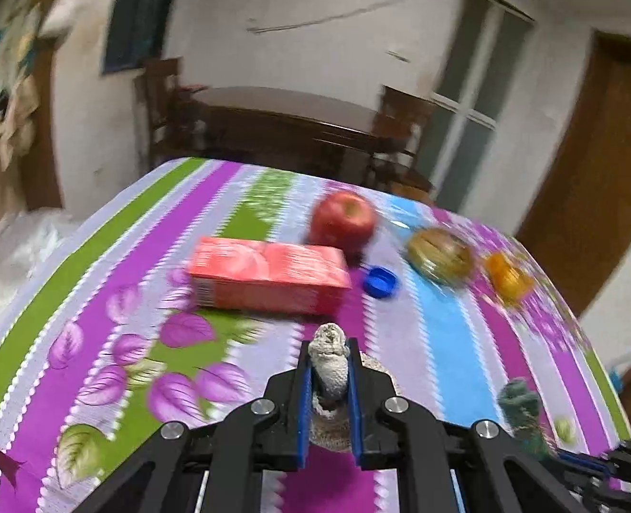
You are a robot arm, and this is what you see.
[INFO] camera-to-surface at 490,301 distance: 33 cm.
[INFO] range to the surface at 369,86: 185 cm.
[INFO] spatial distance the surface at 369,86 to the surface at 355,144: 117 cm.
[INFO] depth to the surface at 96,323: 19 cm.
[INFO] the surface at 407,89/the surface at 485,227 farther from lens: The surface at 407,89.
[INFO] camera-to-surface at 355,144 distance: 104 cm.
